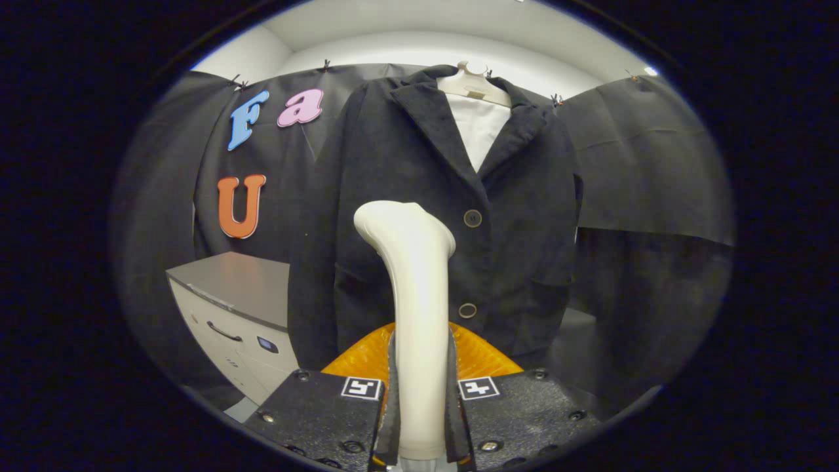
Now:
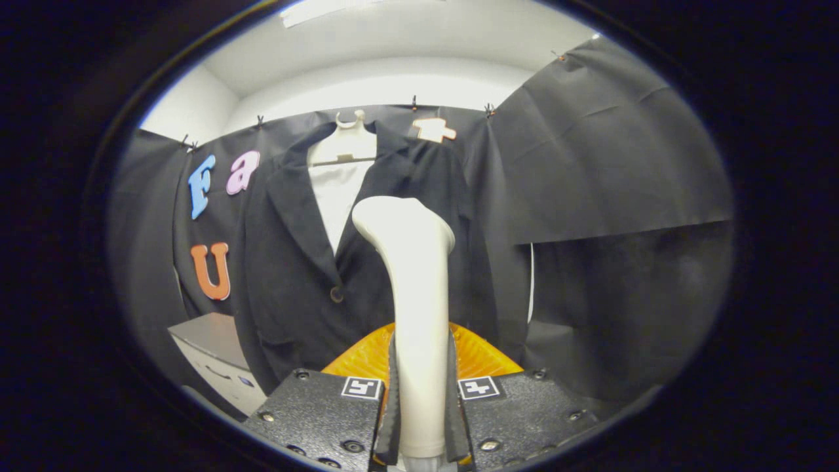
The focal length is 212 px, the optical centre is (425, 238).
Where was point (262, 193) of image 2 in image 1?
[382, 101]
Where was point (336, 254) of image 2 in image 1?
[479, 175]
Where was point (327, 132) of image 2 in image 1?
[449, 72]
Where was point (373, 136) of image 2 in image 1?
[499, 89]
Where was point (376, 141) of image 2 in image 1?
[505, 93]
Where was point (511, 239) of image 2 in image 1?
hidden
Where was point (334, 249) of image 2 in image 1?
[476, 170]
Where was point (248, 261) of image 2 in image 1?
[348, 166]
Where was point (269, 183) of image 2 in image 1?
[397, 94]
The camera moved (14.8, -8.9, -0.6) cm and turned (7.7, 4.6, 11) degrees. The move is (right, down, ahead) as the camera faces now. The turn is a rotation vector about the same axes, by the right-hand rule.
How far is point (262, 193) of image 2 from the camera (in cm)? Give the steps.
In image 1: (382, 101)
Lens distortion: too large to triangulate
Depth by eye ≈ 26.2 cm
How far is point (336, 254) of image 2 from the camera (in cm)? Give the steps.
In image 1: (479, 175)
Lens distortion: too large to triangulate
Depth by eye ≈ 25.6 cm
